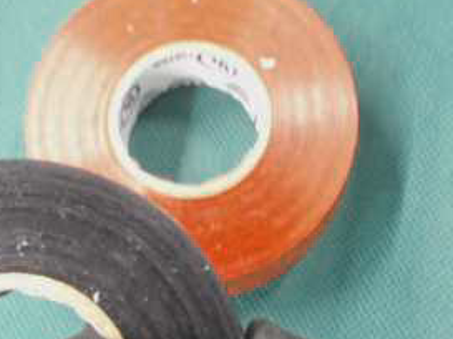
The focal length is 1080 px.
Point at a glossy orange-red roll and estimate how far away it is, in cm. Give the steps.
Location: (221, 27)
Edge pixels: (73, 15), (340, 195)
Apparent size = sqrt((340 - 73)^2 + (195 - 15)^2) = 322 px
Physical size ≈ 7.2 cm
Depth = focal length * physical size / apparent size = 1080 * 7.2 / 322 = 24.1 cm
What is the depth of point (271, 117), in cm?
23.6
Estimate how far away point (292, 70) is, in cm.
23.8
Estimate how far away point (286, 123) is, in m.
0.236
